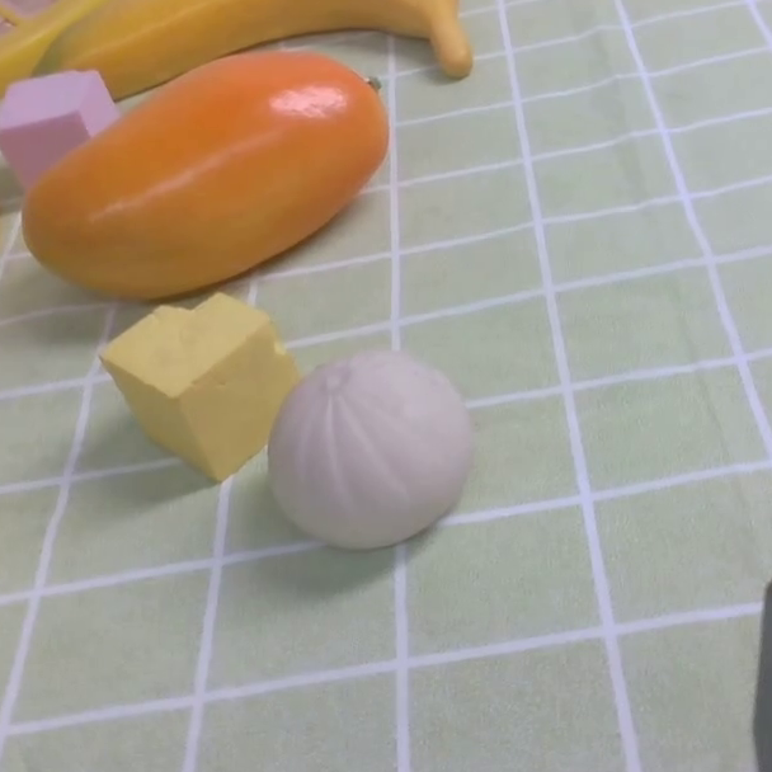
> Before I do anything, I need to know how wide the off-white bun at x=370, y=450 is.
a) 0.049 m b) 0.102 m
a)
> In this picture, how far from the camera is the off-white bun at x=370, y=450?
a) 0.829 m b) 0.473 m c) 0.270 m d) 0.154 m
c)
